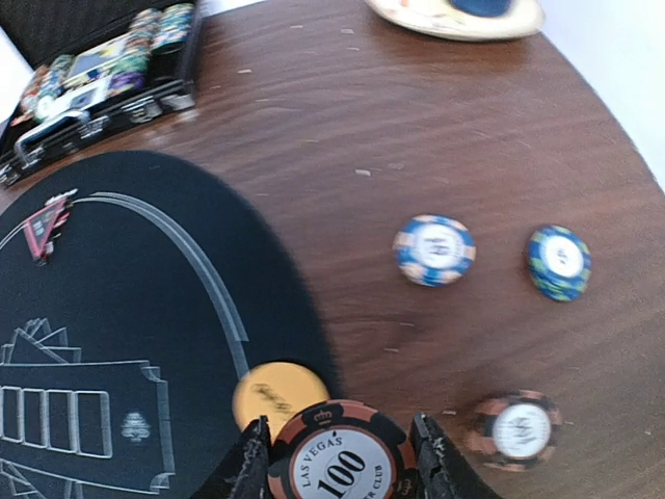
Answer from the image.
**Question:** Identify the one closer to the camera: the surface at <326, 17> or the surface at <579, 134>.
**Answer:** The surface at <579, 134>.

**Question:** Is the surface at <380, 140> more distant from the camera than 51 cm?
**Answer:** Nope.

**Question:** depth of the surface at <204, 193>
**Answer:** 24.2 cm.

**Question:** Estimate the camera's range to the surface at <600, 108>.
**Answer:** 24.8 cm.

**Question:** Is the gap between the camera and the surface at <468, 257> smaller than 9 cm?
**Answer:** Nope.

